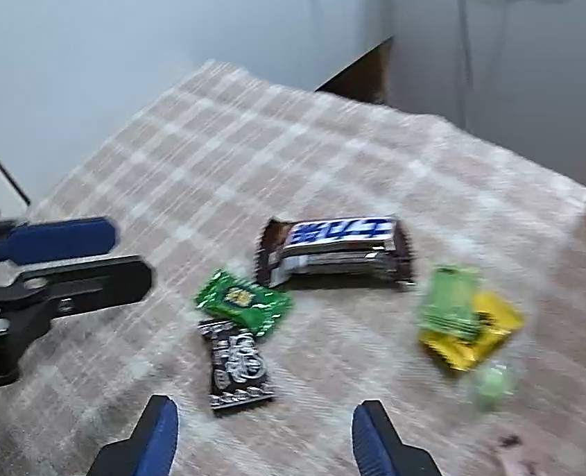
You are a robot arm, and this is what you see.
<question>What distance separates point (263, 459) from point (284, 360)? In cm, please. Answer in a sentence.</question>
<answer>The real-world distance between point (263, 459) and point (284, 360) is approximately 4.7 centimetres.</answer>
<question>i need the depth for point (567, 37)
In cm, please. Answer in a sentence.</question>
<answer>Point (567, 37) has a depth from the camera of 46.4 centimetres.</answer>
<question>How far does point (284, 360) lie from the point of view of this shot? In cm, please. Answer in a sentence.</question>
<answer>The camera sees point (284, 360) at a depth of 19.2 centimetres.</answer>
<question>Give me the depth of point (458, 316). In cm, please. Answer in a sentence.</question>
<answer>The camera is separated from point (458, 316) by 17.9 centimetres.</answer>
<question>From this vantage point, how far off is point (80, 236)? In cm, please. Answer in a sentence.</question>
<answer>The distance from the camera to point (80, 236) is 18.1 centimetres.</answer>
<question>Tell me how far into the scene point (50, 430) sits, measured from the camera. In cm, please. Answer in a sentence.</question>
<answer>The depth of point (50, 430) is 18.1 centimetres.</answer>
